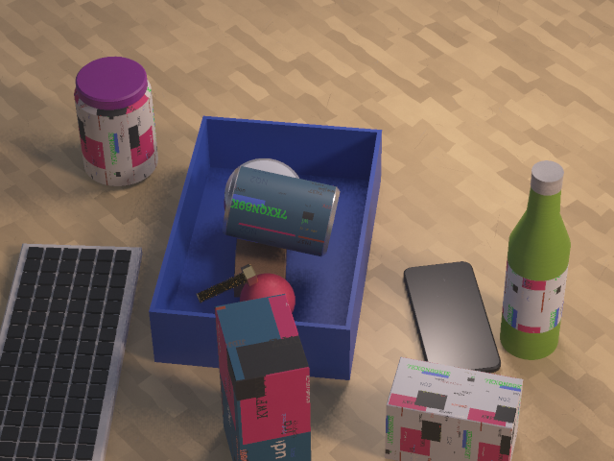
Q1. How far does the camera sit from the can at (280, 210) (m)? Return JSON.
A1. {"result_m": 1.73}

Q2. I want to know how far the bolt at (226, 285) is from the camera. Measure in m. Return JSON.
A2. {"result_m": 1.73}

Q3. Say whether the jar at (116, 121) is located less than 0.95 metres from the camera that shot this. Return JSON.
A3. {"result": false}

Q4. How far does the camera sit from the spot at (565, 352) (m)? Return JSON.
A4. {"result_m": 1.74}

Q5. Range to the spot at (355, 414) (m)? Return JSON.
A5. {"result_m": 1.69}

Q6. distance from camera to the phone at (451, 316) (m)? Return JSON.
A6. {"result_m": 1.77}

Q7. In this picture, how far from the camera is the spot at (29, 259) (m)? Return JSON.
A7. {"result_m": 1.83}

